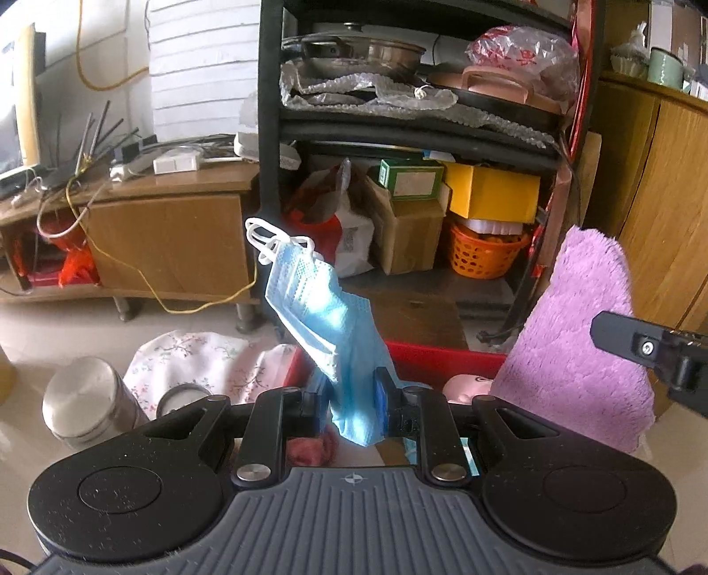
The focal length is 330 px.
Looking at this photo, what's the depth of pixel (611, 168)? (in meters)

0.598 m from the camera.

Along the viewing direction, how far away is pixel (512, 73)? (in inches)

Estimated at 14.8 in.

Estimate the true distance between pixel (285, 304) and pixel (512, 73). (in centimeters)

About 49.8 cm.

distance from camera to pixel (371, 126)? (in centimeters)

Depth: 48.3 cm.

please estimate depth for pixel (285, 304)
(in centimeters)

That's 15.0 cm.

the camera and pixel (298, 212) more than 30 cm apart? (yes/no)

yes

